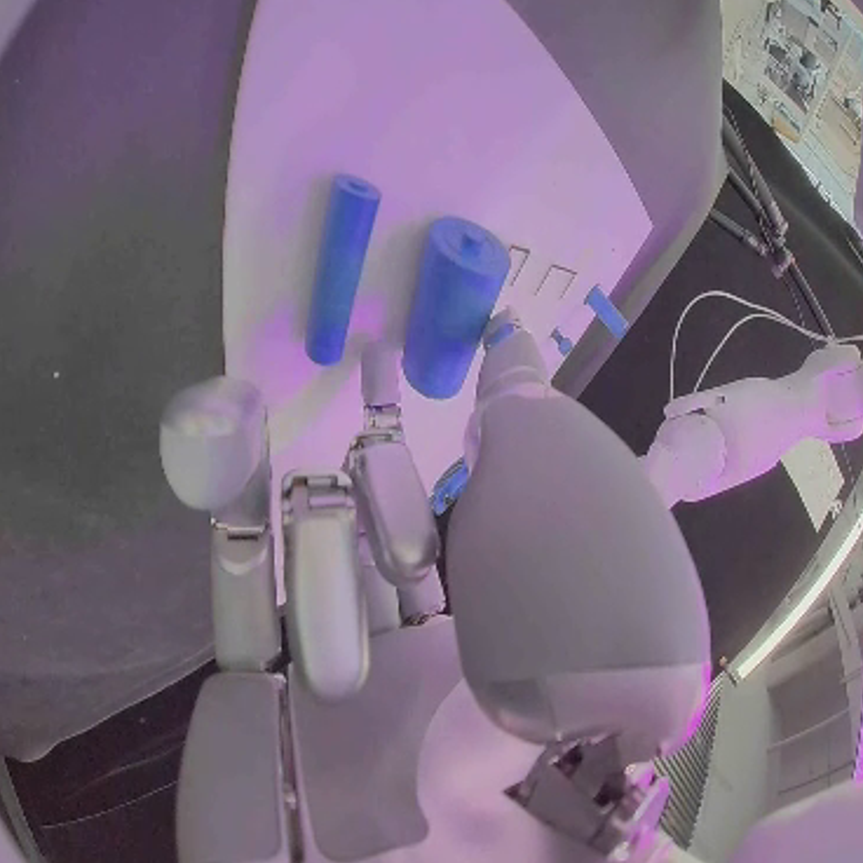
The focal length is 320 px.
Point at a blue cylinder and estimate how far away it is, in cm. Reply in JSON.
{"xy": [355, 202], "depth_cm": 7.2}
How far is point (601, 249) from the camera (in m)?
0.231
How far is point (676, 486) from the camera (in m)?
0.324
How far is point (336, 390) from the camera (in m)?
0.140
